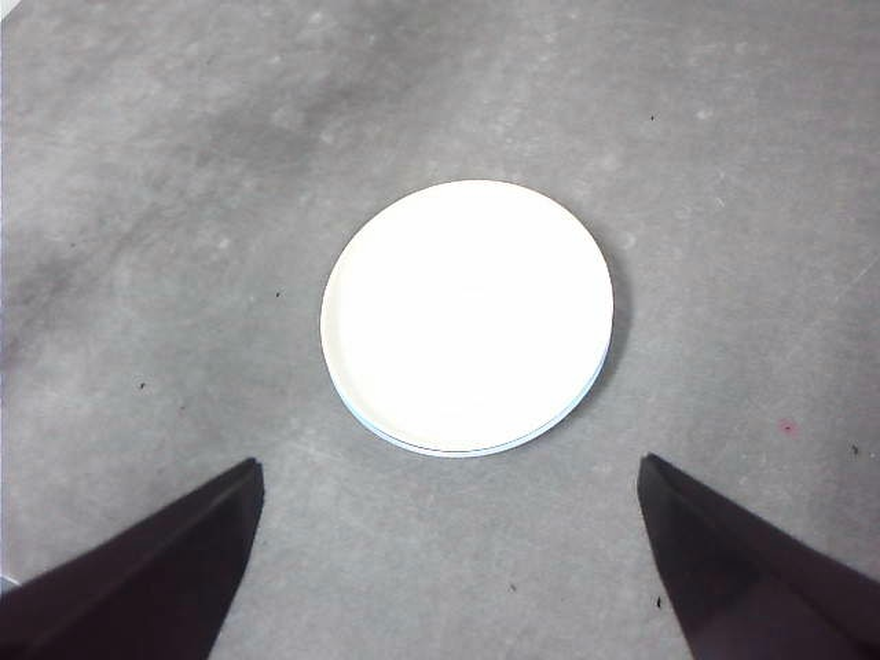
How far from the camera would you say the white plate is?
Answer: Roughly 460 mm.
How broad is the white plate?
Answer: 210 mm
